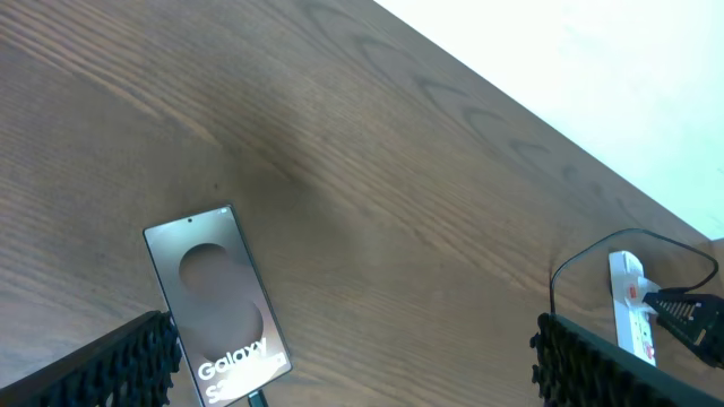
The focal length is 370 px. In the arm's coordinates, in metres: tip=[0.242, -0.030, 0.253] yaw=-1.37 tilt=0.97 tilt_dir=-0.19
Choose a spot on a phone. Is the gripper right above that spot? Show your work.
Phone: at (215, 293)
Spot straight below the gripper: (209, 351)
Offset right in the picture ≈ -0.003 m
Offset up in the picture ≈ 0.046 m
Picture right, in the arm's axes = (cos(yaw), sin(yaw)) = (cos(-1.37), sin(-1.37)) = (0.199, -0.980)
Picture up, in the arm's axes = (-sin(yaw), cos(yaw)) = (0.980, 0.199)
Move = offset right × picture right + offset up × picture up = -0.003 × (0.199, -0.980) + 0.046 × (0.980, 0.199) = (0.044, 0.012) m
Target = tip + move = (0.242, -0.030) + (0.044, 0.012) = (0.286, -0.018) m
Distance to move = √(0.044² + 0.012²) = 0.046 m
Lined up (within 0.02 m)? 0.046 ≥ 0.02, so no
